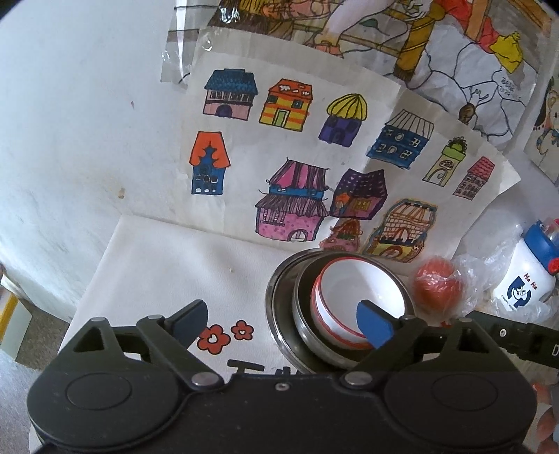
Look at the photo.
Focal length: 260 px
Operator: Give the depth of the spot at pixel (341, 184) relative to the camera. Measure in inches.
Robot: About 10.1 in.
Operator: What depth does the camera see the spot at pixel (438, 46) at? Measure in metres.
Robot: About 0.151 m.
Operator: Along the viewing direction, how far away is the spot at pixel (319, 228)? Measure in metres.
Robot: About 0.303 m.
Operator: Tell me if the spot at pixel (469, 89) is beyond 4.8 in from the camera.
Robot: Yes.
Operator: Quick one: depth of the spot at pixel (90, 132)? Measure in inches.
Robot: About 8.9 in.
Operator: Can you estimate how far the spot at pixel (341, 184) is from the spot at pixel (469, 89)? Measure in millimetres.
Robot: About 173 mm.
